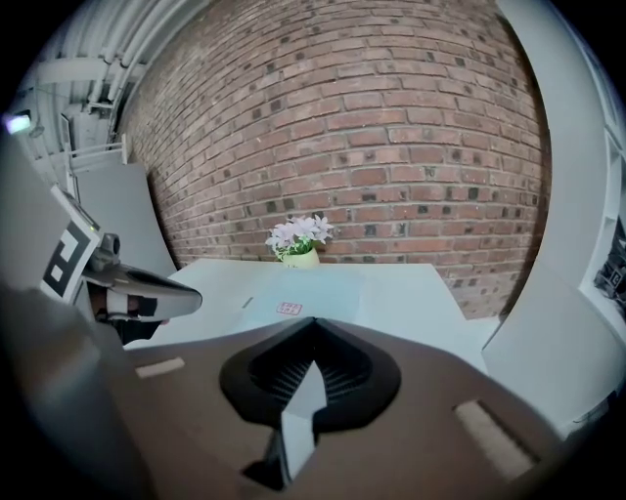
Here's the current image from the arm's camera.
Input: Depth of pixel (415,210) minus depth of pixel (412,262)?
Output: -6.7 centimeters
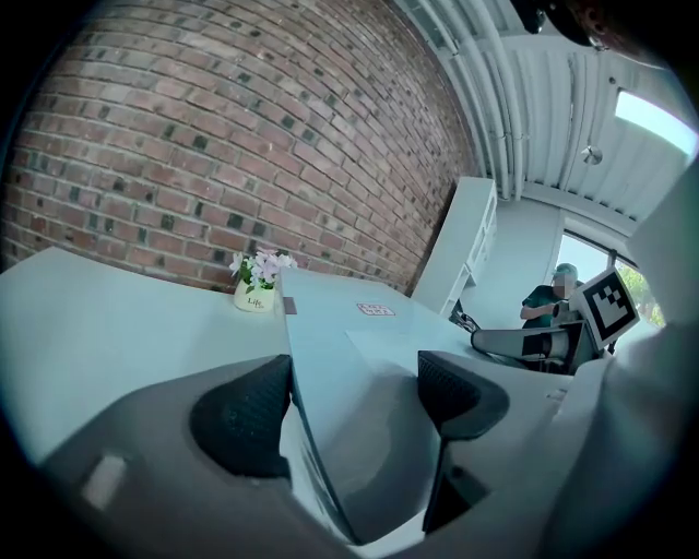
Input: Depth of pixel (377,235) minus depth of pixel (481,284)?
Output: -82.9 centimeters
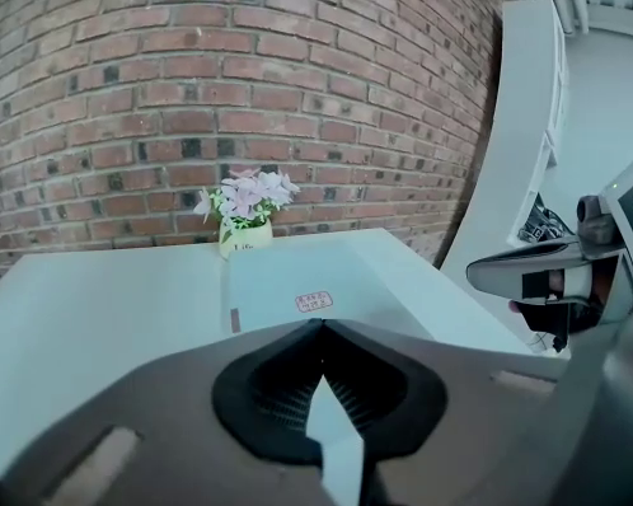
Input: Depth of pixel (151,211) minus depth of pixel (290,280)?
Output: 6.6 centimeters
